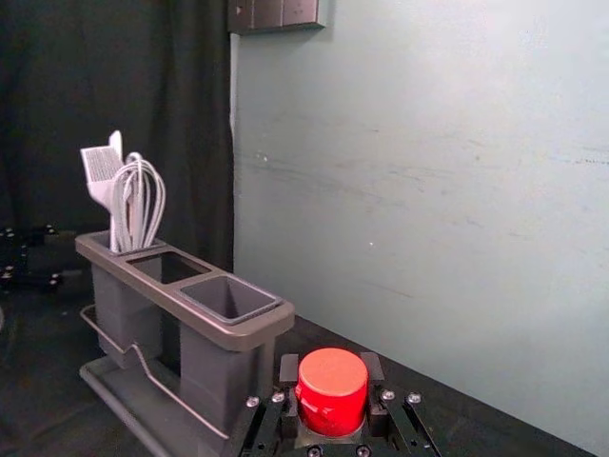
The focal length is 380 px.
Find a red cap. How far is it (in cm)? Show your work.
Pixel: (333, 375)
Opposite edges: (324, 434), (338, 348)
Size in pixels = √((338 − 324)² + (434 − 348)²) = 87 px
Actual size ≈ 3.0 cm
Depth = focal length × actual size / size in pixels = 380 × 3.0 / 87 = 13.1 cm
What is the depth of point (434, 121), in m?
0.70
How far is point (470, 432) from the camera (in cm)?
38.4
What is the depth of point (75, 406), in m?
0.37
